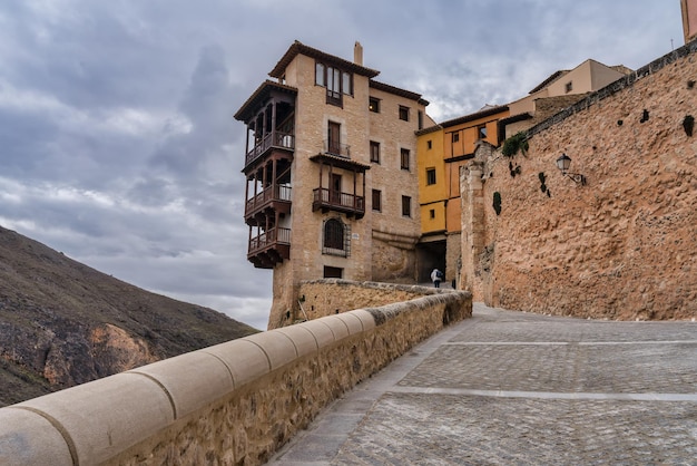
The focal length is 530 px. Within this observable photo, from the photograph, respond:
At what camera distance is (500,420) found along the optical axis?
4.80m

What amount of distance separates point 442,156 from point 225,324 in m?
17.6

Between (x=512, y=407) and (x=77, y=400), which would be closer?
(x=77, y=400)

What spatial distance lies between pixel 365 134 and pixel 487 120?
7.61 m

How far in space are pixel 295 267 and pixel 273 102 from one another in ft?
30.3

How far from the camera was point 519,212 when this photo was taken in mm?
19609

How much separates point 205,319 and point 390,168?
15.0m

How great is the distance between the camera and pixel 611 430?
14.2 ft

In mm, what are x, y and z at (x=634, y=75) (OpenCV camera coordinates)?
(7603, -4195, 14172)

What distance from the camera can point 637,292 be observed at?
1352 centimetres

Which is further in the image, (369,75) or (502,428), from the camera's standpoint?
(369,75)

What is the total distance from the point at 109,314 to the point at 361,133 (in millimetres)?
17729

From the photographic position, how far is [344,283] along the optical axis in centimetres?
2525

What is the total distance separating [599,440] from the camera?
13.6 feet

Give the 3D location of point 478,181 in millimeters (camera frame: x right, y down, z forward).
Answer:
(6088, -2430, 24984)

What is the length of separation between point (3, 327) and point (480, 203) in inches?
754

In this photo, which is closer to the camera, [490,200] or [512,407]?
[512,407]

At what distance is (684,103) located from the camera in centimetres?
1255

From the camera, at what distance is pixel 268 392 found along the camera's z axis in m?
3.94

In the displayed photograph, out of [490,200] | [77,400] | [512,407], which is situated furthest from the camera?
[490,200]

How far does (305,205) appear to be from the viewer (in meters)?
29.2

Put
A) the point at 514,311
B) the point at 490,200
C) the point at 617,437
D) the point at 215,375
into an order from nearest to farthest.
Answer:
the point at 215,375, the point at 617,437, the point at 514,311, the point at 490,200

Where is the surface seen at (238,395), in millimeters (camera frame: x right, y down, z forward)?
(-711, 1050, 3451)
